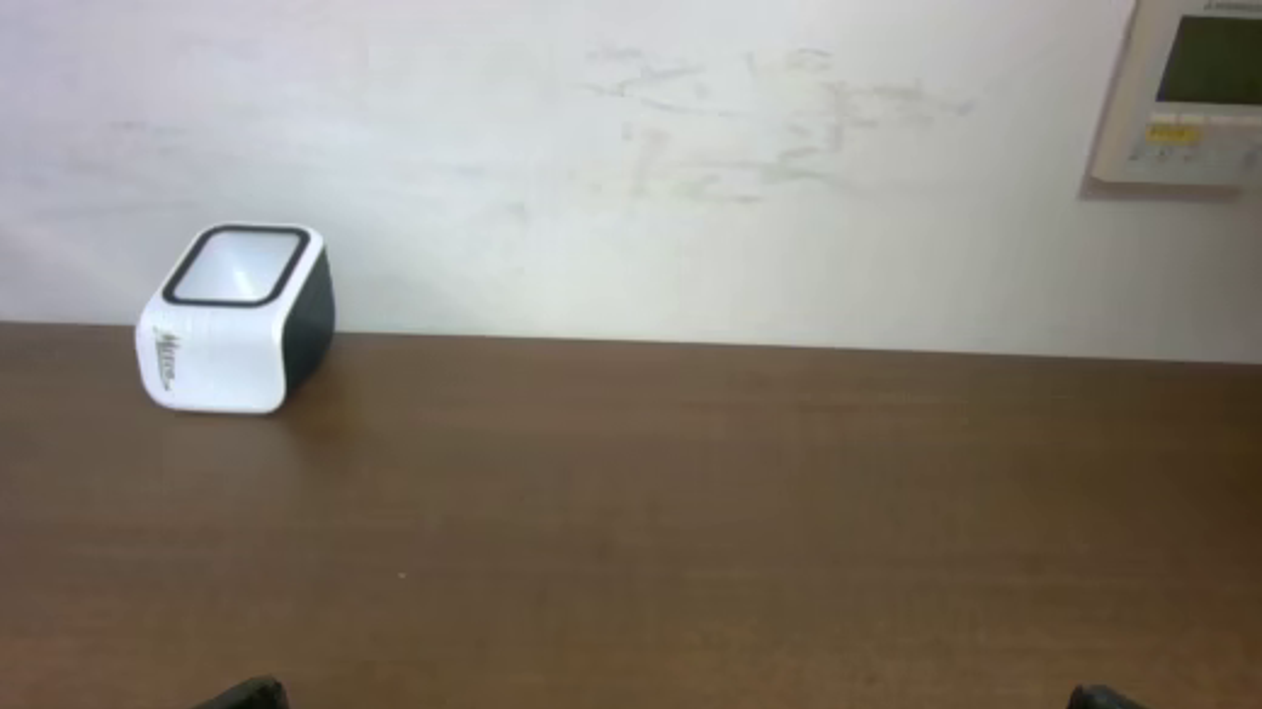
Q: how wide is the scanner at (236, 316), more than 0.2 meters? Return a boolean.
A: false
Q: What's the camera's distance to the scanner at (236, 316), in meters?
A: ~0.478 meters
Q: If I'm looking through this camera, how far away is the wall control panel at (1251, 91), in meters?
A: ~0.554 meters
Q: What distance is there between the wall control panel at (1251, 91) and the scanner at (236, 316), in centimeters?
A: ~70.3 centimeters
